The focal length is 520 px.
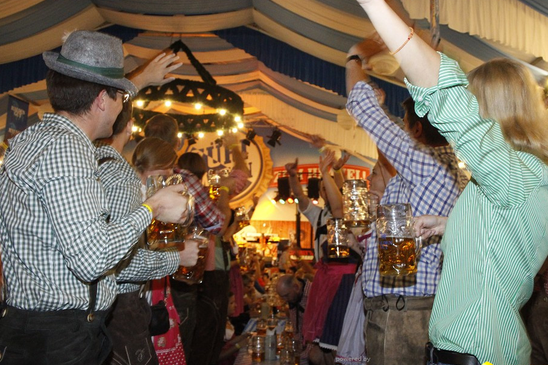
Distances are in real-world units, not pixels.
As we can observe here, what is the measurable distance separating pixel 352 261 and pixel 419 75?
310 cm

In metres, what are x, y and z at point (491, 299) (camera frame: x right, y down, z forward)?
(0.46, 0.25, 1.09)

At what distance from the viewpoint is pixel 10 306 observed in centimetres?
133

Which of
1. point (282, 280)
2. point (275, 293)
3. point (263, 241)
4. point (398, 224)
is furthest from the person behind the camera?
point (263, 241)

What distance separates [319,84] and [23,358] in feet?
16.2

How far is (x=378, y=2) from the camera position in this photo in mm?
926

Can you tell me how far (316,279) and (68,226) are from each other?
2.92 metres

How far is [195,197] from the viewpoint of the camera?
2.97 m

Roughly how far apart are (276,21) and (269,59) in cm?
70

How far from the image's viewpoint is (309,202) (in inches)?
158

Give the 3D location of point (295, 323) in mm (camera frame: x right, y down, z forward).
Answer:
(209, 1341, 4983)

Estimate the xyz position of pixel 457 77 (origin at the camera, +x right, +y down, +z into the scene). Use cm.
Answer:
(34, -20, 95)

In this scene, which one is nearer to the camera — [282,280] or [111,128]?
[111,128]

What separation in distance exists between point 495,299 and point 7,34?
5.55 m

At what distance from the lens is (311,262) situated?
883 centimetres

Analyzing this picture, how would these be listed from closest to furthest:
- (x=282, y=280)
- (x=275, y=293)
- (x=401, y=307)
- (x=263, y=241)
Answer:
(x=401, y=307)
(x=282, y=280)
(x=275, y=293)
(x=263, y=241)

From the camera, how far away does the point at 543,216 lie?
3.68 feet

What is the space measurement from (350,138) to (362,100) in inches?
258

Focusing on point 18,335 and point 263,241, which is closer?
point 18,335

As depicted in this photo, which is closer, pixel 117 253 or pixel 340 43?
pixel 117 253

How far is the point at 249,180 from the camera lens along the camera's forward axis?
13120 mm

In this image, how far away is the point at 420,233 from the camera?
56.0 inches

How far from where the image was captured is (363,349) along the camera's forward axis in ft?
8.53
